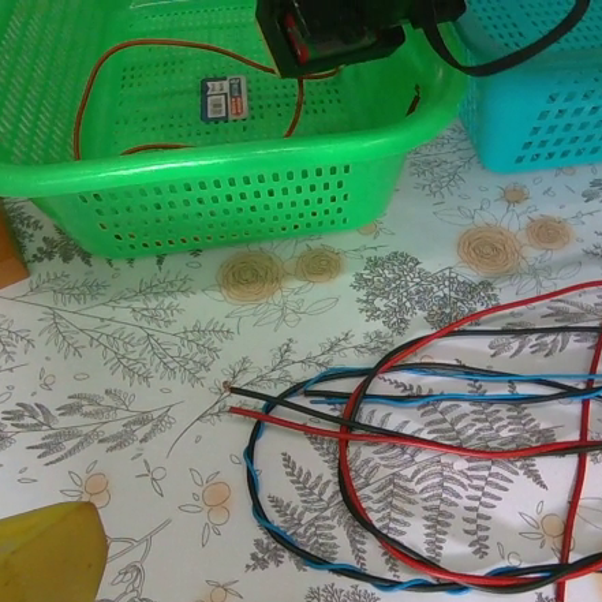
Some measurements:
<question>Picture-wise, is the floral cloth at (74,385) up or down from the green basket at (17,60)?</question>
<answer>down</answer>
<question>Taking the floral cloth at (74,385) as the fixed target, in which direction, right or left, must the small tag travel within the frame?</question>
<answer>left</answer>
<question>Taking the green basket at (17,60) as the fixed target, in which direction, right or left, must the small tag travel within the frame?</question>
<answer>left</answer>
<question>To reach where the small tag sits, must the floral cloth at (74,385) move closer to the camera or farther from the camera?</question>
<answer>farther</answer>
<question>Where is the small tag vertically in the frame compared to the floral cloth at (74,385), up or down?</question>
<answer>up</answer>
